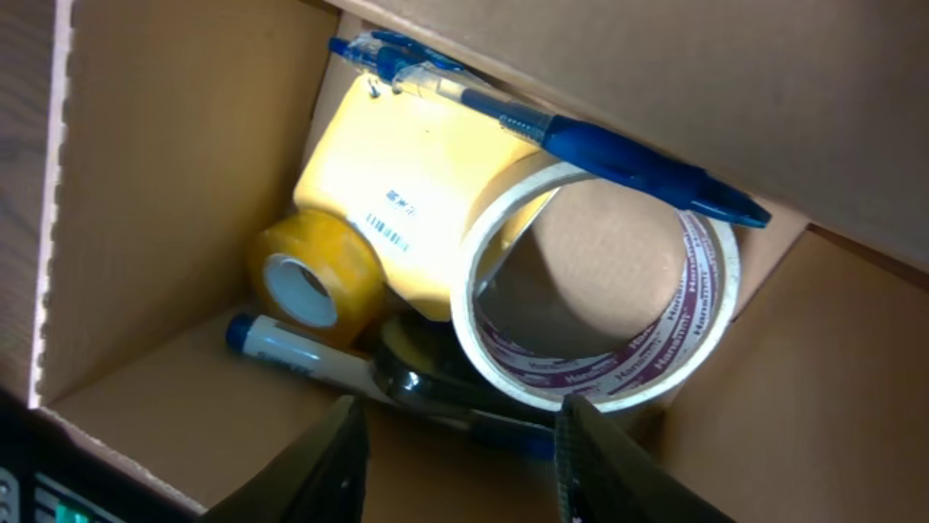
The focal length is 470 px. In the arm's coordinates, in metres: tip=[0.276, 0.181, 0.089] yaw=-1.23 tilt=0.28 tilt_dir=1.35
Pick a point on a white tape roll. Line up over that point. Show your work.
White tape roll: pixel (620, 378)
Where the gripper would land: (521, 281)
Error right in the picture ≈ 0.039 m
Error up in the picture ≈ -0.025 m
Picture right, in the arm's axes = (cos(yaw), sin(yaw)) = (cos(-1.23), sin(-1.23)) = (0.334, -0.942)
Picture up, in the arm's axes = (-sin(yaw), cos(yaw)) = (0.942, 0.334)
Move = error right × picture right + error up × picture up = 0.039 × (0.334, -0.942) + (-0.025) × (0.942, 0.334) = (-0.011, -0.045) m
New position = tip + move = (0.276, 0.181) + (-0.011, -0.045) = (0.265, 0.136) m
Distance to move = √((-0.011)² + (-0.045)²) = 0.046 m
Lined up to begin with (within 0.02 m)? 0.046 ≥ 0.02, so no
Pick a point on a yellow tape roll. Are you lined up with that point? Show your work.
Yellow tape roll: pixel (314, 268)
Where the gripper would land: (521, 281)
Error right in the picture ≈ -0.075 m
Error up in the picture ≈ 0.007 m
Picture right, in the arm's axes = (cos(yaw), sin(yaw)) = (cos(-1.23), sin(-1.23)) = (0.334, -0.942)
Picture up, in the arm's axes = (-sin(yaw), cos(yaw)) = (0.942, 0.334)
Move = error right × picture right + error up × picture up = -0.075 × (0.334, -0.942) + 0.007 × (0.942, 0.334) = (-0.018, 0.073) m
New position = tip + move = (0.276, 0.181) + (-0.018, 0.073) = (0.258, 0.254) m
Distance to move = √((-0.018)² + 0.073²) = 0.075 m
Lined up (within 0.02 m)? 0.075 ≥ 0.02, so no
